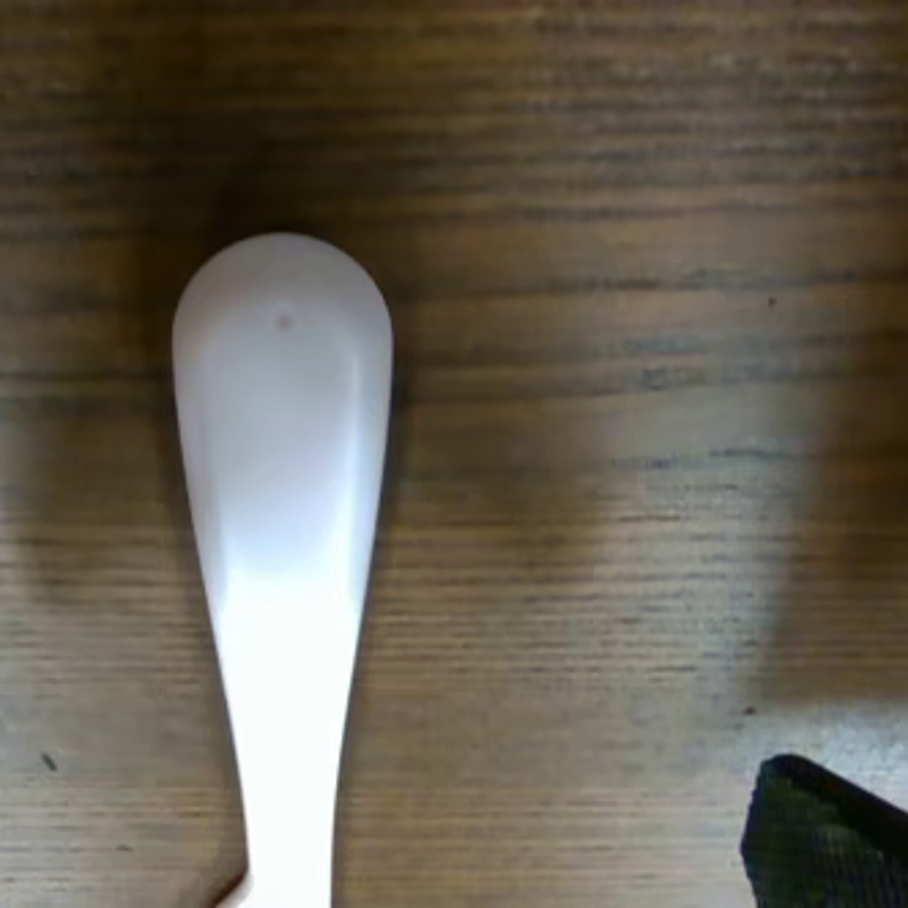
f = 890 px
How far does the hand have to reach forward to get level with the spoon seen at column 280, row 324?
0.012 metres
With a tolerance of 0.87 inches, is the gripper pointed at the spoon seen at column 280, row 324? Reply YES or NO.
NO
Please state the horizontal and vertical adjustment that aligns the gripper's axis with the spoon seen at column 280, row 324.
0.004 metres to the left and 0.049 metres up
